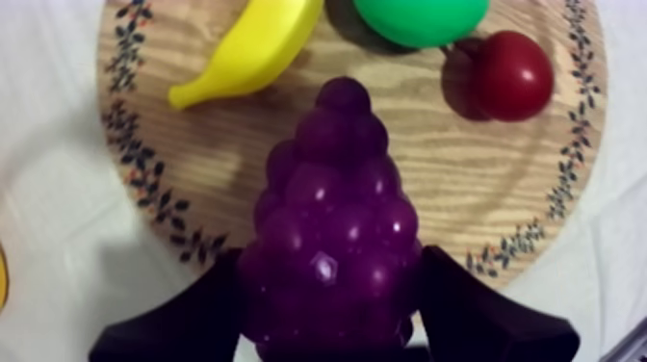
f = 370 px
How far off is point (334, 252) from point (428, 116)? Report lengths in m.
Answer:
0.128 meters.
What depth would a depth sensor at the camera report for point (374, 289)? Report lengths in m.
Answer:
0.105 meters.
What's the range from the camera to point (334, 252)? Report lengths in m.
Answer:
0.106 meters.
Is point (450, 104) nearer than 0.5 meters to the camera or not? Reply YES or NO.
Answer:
YES.
